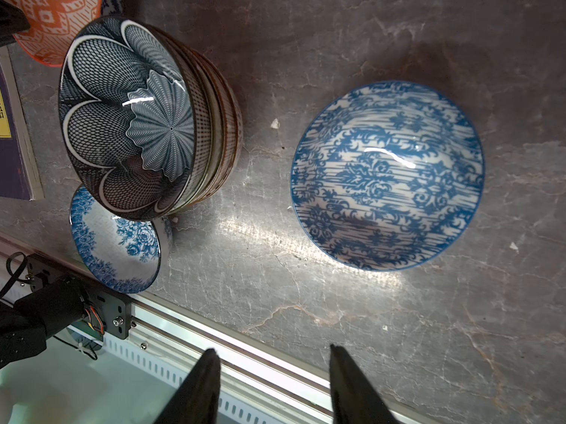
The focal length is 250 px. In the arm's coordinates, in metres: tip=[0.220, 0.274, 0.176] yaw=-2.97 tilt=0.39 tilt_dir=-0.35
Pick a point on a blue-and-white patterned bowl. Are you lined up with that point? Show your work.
Blue-and-white patterned bowl: at (389, 169)
Where the gripper would land: (319, 253)
Gap right in the image ≈ 0.045 m
Gap up in the image ≈ 0.056 m
Image right, in the arm's axes = (cos(yaw), sin(yaw)) = (cos(-2.97), sin(-2.97)) = (-0.985, -0.171)
Image up, in the arm's axes = (-sin(yaw), cos(yaw)) = (0.171, -0.985)
Move = gap right × image right + gap up × image up = 0.045 × (-0.985, -0.171) + 0.056 × (0.171, -0.985) = (-0.035, -0.063) m
New position = tip + move = (0.220, 0.274) + (-0.035, -0.063) = (0.185, 0.211) m
Length of the move = √((-0.035)² + (-0.063)²) = 0.072 m
Lined up (within 0.02 m)? 0.072 ≥ 0.02, so no
